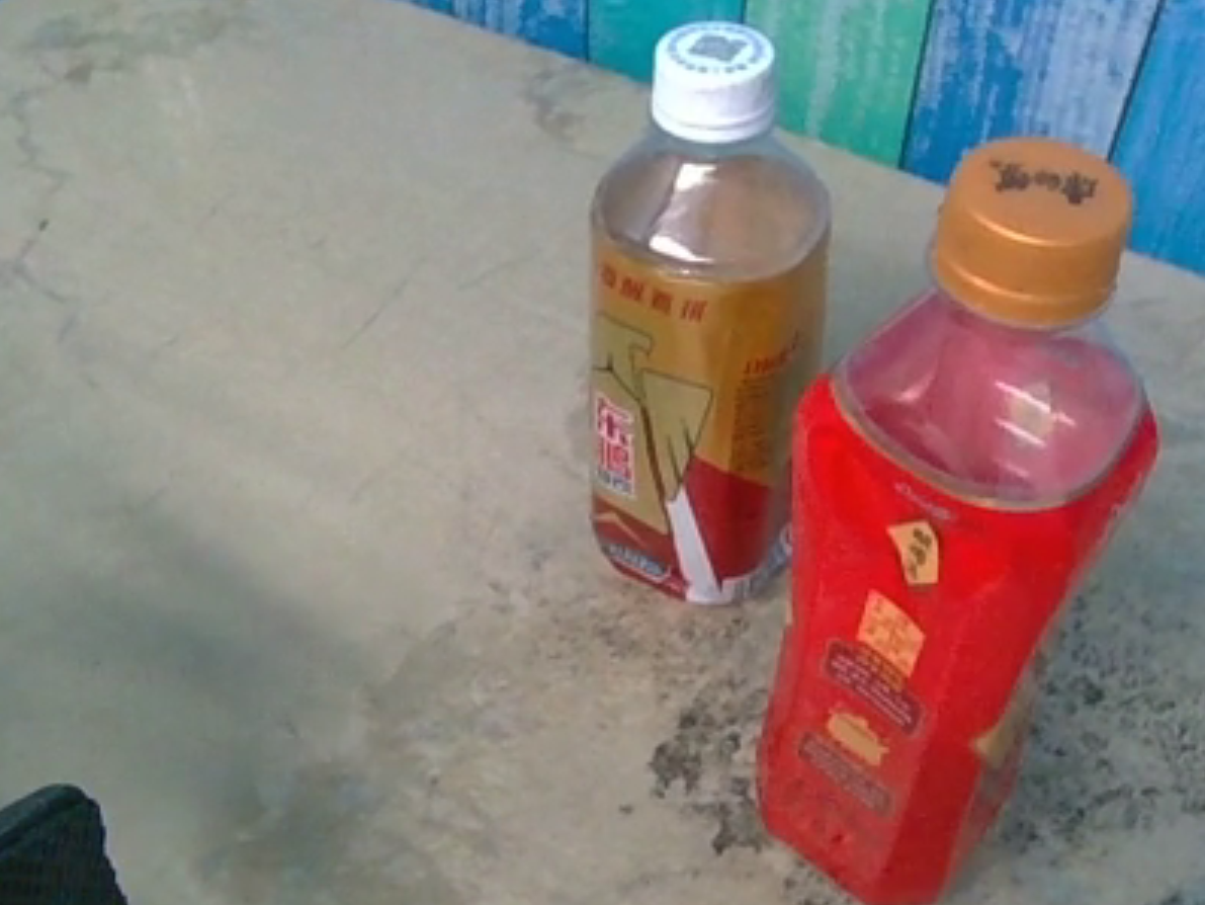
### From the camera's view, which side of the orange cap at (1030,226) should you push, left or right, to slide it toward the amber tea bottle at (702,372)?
right

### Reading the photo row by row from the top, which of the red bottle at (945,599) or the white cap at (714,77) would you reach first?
the white cap

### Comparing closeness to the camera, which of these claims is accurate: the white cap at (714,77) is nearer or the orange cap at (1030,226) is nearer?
the orange cap is nearer

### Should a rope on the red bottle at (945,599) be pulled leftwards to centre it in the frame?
yes

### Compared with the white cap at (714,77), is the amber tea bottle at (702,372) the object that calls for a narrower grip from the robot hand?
no

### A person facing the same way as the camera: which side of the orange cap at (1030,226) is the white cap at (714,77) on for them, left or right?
left

